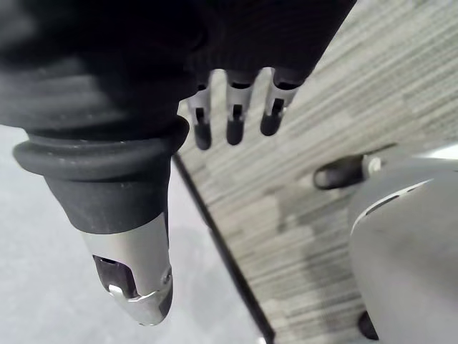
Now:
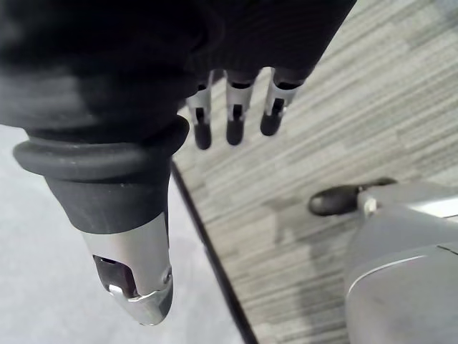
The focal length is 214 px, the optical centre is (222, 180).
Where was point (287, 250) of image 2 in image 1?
[292, 226]
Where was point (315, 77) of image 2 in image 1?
hidden
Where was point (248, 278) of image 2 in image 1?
[254, 256]
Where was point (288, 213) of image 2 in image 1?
[292, 188]
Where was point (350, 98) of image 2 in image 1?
[353, 63]
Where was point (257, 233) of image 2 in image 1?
[261, 211]
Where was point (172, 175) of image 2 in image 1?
[171, 160]
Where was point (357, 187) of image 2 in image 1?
[362, 155]
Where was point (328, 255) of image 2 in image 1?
[334, 229]
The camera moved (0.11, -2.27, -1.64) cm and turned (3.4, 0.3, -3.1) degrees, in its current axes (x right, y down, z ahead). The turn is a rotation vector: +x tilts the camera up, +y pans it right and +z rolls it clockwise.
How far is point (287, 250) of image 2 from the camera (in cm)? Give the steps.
Same point in image 1: (292, 226)
Lens distortion: small
Corrected for the turn = (292, 226) rotated by (-3.4, -0.3, 3.1) degrees = (289, 243)
Disparity in y = 243 - 250 = -7 px, too small to triangulate
Estimated depth ≈ 56.6 cm
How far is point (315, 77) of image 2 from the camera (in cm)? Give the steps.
Same point in image 1: hidden, so can't triangulate
Estimated depth ≈ 56.1 cm
